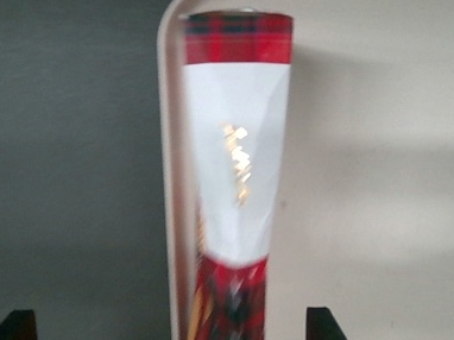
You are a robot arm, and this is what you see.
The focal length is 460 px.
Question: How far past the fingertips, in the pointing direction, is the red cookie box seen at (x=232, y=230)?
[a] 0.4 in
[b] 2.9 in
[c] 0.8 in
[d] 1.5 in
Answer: a

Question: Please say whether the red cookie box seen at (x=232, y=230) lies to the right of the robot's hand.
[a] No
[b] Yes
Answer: b

